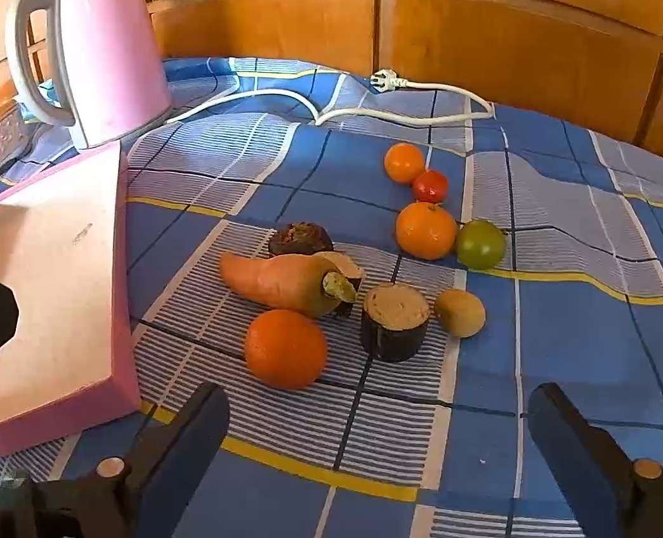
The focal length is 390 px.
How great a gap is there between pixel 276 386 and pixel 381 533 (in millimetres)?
80

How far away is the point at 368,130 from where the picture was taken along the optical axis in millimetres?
376

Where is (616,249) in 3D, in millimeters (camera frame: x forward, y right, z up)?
(253, 227, 16)

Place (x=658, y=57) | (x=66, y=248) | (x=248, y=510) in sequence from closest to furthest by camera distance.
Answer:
(x=248, y=510) → (x=66, y=248) → (x=658, y=57)

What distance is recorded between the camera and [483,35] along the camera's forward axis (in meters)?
0.400

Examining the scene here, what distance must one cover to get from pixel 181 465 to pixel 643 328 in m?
0.266

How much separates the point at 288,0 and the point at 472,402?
1.711ft

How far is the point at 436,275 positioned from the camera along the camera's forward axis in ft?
0.793

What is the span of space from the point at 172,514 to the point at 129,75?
447mm

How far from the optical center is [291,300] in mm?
178

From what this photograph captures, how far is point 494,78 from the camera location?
43.2cm

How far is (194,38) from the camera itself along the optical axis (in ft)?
1.651

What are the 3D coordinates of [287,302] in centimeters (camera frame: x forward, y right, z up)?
(18.1, -2.1, -1.6)

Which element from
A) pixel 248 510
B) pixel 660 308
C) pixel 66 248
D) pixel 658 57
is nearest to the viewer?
pixel 248 510

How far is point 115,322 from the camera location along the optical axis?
0.588 feet

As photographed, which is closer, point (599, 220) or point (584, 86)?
point (599, 220)

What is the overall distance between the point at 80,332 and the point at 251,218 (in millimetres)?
147

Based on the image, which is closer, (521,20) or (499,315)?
(499,315)

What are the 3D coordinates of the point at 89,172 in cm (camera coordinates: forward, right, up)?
(34.1, -25.5, 10.0)

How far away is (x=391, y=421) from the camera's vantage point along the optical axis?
16.7 centimetres

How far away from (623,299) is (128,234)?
36.9cm

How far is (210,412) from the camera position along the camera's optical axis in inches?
3.79

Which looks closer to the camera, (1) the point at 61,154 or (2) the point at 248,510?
(2) the point at 248,510
